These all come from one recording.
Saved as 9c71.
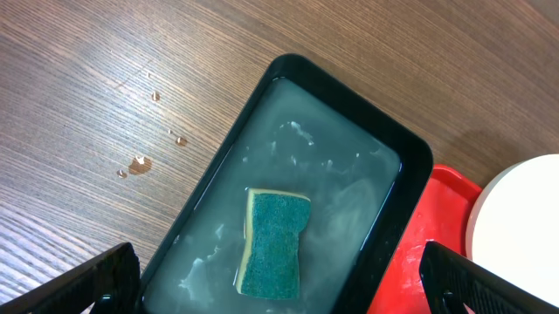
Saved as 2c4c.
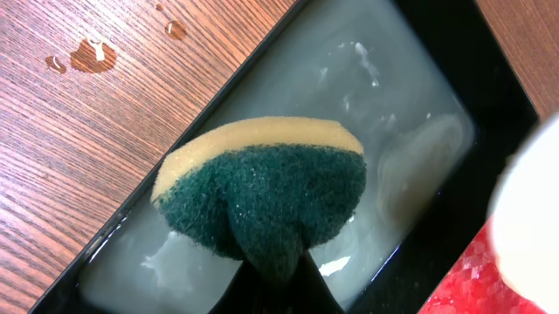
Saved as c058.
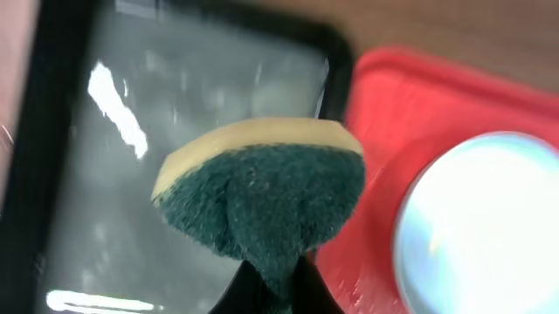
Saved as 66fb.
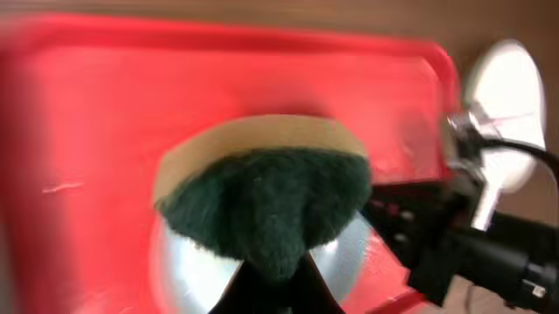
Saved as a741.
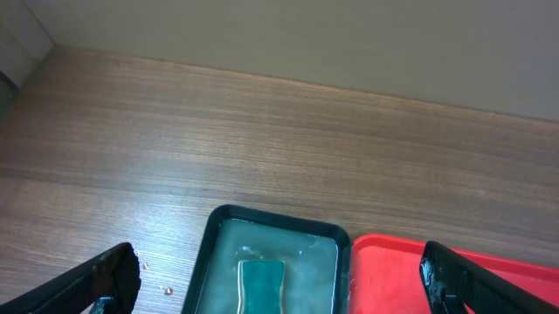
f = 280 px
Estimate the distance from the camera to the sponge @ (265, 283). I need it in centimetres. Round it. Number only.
34
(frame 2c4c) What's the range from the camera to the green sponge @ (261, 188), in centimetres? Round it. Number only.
7
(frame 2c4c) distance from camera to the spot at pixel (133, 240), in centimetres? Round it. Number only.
16
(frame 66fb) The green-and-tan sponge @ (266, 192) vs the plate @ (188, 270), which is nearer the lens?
green-and-tan sponge
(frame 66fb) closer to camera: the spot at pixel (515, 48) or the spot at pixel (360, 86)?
spot at pixel (360, 86)
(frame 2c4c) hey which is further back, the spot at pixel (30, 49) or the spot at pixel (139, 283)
spot at pixel (139, 283)
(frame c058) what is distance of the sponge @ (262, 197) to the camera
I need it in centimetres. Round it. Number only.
7
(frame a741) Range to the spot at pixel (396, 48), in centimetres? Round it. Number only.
45
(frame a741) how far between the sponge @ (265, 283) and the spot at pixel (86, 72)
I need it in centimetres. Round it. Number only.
51
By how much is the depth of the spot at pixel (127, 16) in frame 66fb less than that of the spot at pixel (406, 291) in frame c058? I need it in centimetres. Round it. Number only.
6
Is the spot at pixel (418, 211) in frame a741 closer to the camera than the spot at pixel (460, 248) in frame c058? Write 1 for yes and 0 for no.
0
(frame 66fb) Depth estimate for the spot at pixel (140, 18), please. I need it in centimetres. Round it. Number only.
18
